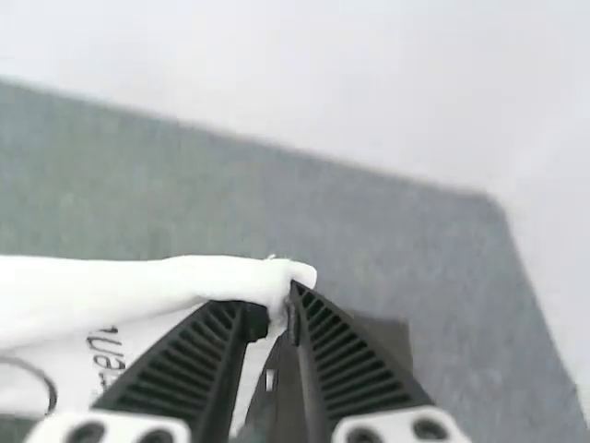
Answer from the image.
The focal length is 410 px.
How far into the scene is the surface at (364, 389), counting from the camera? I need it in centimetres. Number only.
8.6

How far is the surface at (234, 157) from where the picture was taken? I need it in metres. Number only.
0.546

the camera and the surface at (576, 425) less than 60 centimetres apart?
Yep

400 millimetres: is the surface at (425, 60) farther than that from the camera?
Yep

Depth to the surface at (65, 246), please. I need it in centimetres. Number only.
41.0

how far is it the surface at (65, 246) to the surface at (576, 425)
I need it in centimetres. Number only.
57.2

